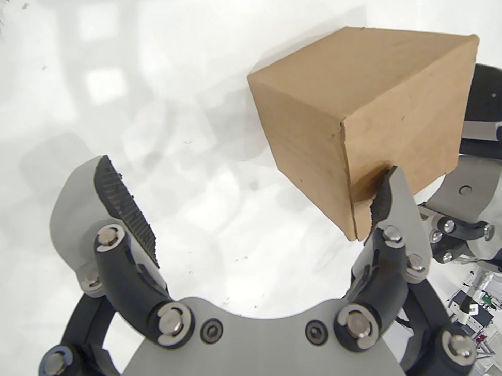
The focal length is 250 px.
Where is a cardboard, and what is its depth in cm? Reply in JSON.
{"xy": [357, 103], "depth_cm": 9.1}
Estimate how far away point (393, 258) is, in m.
0.076
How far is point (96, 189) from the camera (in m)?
0.085
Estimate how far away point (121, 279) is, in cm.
6.7
